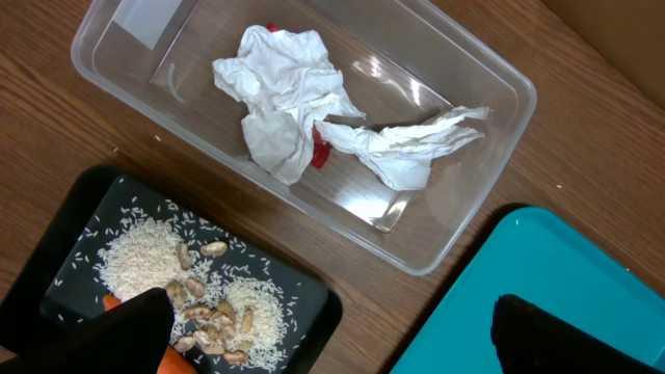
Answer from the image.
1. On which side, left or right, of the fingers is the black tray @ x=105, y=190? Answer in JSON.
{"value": "left"}
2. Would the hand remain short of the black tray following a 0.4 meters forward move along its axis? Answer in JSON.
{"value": false}
